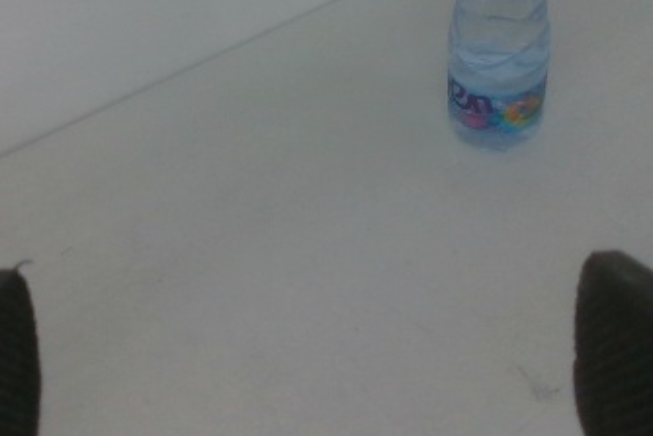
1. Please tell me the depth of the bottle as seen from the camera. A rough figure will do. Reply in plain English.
About 53 centimetres.
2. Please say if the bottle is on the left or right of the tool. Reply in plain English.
Should be right.
